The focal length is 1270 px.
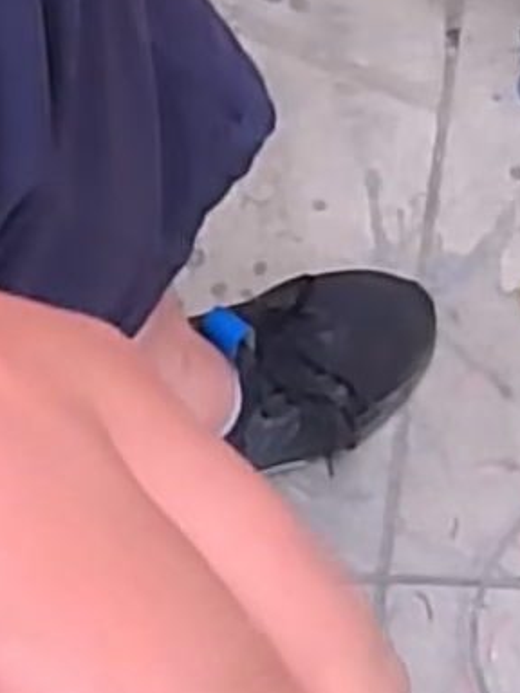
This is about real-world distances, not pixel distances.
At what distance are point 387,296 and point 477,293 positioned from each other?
6.9 cm

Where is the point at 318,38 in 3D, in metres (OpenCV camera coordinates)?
(0.040, -0.204, 0.856)

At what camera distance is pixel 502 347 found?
77.2cm

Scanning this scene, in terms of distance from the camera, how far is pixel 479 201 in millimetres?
811

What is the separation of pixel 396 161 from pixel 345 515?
0.772ft

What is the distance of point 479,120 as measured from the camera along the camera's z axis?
0.83 meters

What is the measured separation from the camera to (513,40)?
845 mm

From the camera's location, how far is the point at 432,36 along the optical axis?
85.7 centimetres

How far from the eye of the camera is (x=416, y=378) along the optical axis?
2.467 feet

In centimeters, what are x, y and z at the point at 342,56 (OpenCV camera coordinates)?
(5.5, -19.2, 85.3)

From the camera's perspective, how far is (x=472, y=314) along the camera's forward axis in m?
0.78

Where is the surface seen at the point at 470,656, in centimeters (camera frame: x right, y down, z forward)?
(12.1, 17.8, 71.5)

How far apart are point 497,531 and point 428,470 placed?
5.5 centimetres

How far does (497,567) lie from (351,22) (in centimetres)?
37.9

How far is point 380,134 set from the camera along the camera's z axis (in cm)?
83.3

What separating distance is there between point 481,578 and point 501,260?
20.2 centimetres

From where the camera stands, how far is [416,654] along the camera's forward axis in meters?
0.72
